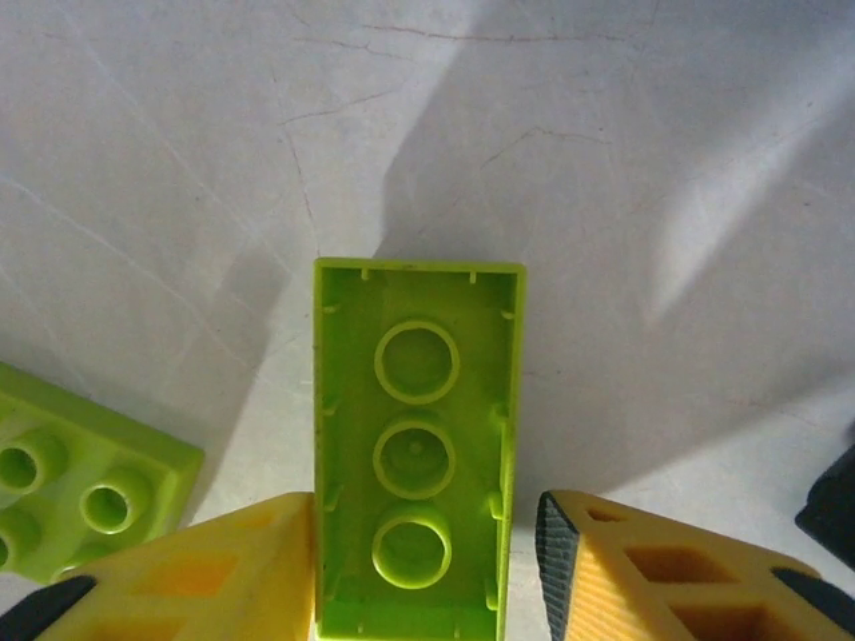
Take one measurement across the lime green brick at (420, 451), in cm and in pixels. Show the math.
Physical span ≈ 3.1 cm
Edge pixels: (317, 448), (514, 454)
Span in the image = sqrt((514 - 317)^2 + (454 - 448)^2) = 197 px
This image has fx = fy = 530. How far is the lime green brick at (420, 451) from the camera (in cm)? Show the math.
Distance from the camera = focal length * physical span / span in the image = 530 * 3.1 / 197 = 8.3 cm
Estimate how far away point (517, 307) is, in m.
0.078
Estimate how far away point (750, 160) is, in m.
0.086
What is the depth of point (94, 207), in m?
0.092
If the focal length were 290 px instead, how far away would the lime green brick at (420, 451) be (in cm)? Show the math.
Distance from the camera = focal length * physical span / span in the image = 290 * 3.1 / 197 = 4.6 cm
